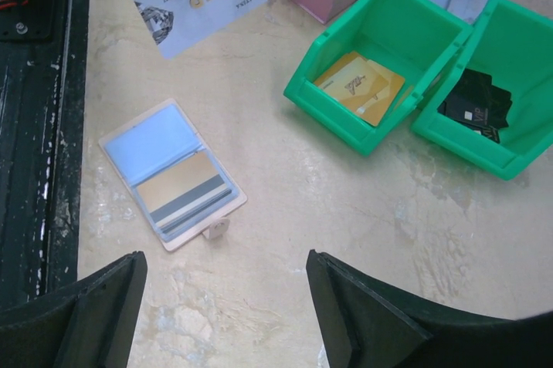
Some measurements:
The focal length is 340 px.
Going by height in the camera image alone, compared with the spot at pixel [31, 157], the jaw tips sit lower.
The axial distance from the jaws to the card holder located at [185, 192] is 18.0 cm.
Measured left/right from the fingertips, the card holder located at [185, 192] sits 4.5 cm left.
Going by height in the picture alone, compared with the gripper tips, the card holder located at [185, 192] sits higher.
